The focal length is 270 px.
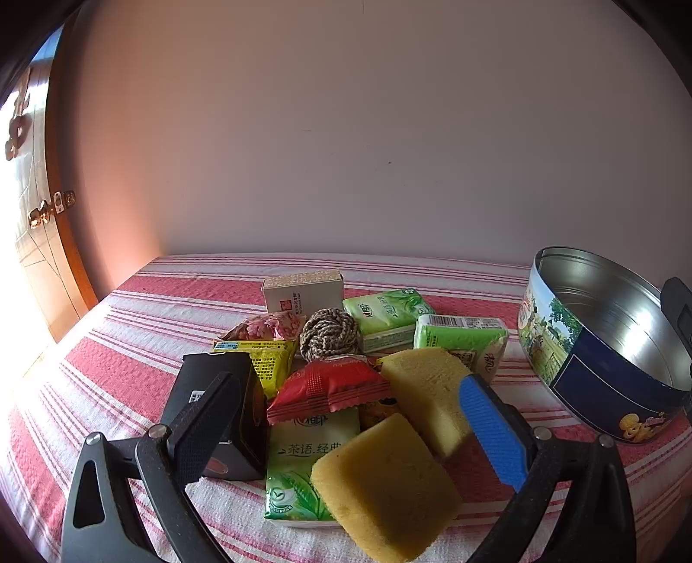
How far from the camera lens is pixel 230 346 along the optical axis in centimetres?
20.2

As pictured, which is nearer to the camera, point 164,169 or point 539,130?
point 539,130

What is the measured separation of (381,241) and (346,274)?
0.293ft

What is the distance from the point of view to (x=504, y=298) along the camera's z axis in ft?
0.933

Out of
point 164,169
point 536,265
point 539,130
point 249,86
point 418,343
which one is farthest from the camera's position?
point 164,169

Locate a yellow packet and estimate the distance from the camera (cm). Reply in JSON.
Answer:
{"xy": [270, 362], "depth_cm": 18.6}

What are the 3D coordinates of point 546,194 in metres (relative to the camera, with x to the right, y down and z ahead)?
(0.303, -0.155, 0.298)

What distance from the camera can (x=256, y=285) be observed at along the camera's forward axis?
1.086 feet

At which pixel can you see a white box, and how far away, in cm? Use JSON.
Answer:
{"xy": [303, 290], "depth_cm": 25.3}

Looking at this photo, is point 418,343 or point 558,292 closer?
point 418,343

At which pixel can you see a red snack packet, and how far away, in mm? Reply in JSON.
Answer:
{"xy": [333, 386], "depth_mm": 120}

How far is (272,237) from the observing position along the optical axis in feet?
1.378

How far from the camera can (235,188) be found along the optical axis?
38.3cm

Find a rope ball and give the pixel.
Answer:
[329, 334]

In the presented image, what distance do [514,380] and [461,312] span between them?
0.101 m

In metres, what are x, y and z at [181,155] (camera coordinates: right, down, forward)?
(-0.300, -0.254, 0.359)

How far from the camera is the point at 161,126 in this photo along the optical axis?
32.8 centimetres

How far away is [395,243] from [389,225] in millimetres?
29

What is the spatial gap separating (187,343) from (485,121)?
0.456 m

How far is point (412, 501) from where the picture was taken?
85mm

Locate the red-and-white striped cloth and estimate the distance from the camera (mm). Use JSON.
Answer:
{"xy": [130, 347], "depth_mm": 226}

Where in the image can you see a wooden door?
(43,260)

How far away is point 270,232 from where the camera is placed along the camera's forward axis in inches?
16.37
